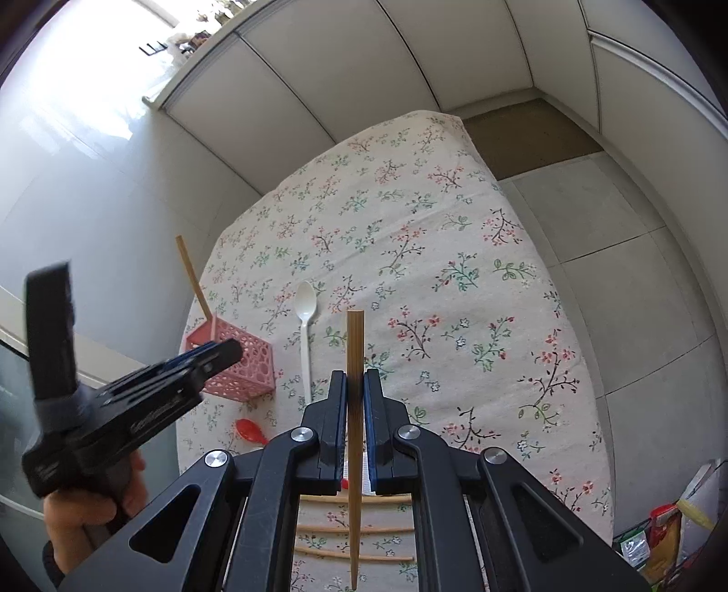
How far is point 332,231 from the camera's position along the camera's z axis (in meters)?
0.412

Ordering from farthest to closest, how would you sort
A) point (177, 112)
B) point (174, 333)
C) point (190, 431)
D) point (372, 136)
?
point (177, 112) → point (174, 333) → point (372, 136) → point (190, 431)

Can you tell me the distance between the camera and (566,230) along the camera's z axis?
51.0 cm

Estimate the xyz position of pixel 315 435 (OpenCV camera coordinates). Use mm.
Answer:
(-12, 39, 79)

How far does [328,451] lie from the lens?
75 mm

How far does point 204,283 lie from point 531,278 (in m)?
0.619

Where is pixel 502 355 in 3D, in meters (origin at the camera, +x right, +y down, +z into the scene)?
(0.128, 0.042, 0.218)

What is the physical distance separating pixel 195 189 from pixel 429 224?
844 mm

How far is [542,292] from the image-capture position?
0.715 feet

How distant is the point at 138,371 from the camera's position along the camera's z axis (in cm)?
17.4

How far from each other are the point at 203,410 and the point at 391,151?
54.5 cm

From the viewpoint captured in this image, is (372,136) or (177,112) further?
(177,112)

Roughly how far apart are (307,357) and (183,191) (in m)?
0.783

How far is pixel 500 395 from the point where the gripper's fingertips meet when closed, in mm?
149

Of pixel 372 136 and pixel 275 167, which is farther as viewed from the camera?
pixel 275 167

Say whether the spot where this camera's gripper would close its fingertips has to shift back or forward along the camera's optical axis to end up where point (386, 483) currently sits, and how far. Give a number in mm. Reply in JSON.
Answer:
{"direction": "back", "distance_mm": 64}

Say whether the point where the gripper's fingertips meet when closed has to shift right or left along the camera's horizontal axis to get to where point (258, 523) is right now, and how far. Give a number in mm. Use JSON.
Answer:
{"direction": "left", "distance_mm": 22}

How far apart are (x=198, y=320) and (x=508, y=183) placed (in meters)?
0.854

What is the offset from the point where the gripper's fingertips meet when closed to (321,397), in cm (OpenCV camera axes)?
(-3.9, 6.3, 17.1)

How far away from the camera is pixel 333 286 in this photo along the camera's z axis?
0.365m

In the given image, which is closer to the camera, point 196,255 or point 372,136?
point 372,136

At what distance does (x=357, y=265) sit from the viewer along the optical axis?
0.357m

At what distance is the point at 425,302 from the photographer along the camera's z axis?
0.918ft

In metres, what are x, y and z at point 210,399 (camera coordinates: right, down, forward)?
(-0.241, 0.153, 0.405)

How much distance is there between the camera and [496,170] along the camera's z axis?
2.245 feet

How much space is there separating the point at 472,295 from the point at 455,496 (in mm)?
229

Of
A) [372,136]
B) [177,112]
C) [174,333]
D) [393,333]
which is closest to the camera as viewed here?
[393,333]
